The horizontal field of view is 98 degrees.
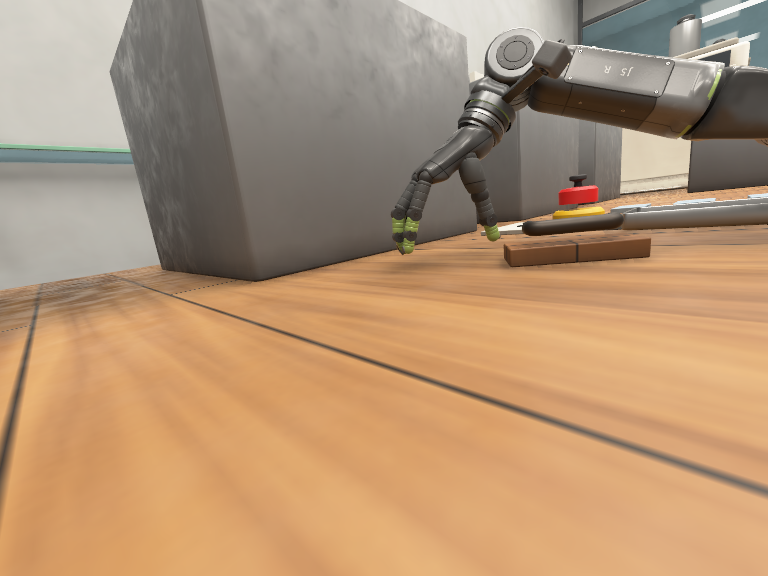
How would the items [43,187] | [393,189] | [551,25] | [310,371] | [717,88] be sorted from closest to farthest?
1. [310,371]
2. [717,88]
3. [393,189]
4. [43,187]
5. [551,25]

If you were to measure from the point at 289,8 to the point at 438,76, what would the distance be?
35.9cm

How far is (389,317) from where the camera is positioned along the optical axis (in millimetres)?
236

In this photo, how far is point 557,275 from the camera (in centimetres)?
29.9

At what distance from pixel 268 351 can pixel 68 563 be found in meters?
0.12

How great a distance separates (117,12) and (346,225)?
1472mm

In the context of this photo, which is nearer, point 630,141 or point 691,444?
point 691,444

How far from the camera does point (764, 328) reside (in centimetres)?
15.3

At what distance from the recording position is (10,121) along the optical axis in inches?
42.16

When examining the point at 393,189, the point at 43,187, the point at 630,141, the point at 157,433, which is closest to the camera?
the point at 157,433

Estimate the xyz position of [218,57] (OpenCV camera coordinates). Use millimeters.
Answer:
(-204, -284, 408)

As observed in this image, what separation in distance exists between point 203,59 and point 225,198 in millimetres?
167

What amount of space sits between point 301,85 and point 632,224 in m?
0.56

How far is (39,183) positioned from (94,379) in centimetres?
143.5

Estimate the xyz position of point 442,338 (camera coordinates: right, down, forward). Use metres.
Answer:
(0.033, 0.028, 0.187)

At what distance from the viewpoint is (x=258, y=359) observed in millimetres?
188

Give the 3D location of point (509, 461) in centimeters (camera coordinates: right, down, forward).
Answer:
(3.5, 4.9, 9.3)

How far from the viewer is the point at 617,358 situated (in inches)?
5.59

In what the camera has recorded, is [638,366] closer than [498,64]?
Yes

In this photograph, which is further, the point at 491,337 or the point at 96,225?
the point at 96,225

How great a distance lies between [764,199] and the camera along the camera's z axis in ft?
1.70

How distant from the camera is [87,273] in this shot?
1.23 meters

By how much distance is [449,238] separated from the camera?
0.77m
